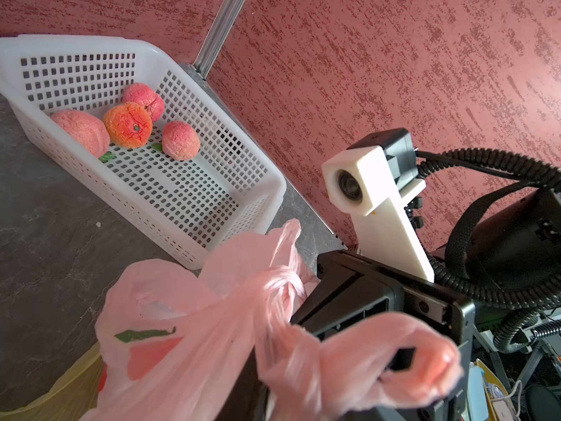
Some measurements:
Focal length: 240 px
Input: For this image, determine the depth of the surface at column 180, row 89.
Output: ~0.463m
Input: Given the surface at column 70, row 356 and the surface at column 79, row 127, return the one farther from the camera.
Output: the surface at column 79, row 127
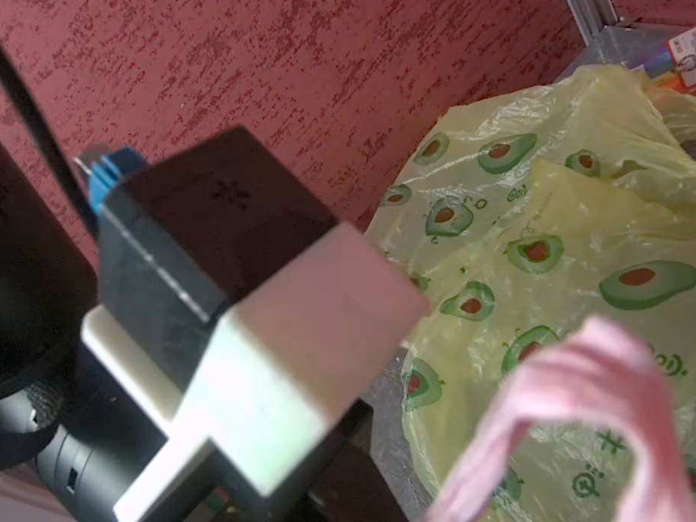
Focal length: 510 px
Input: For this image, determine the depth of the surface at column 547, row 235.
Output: ~0.464m
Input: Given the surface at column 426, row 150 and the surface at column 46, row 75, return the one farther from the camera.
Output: the surface at column 426, row 150
